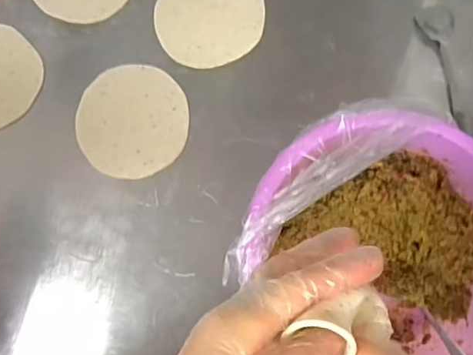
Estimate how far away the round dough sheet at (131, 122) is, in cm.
62.9
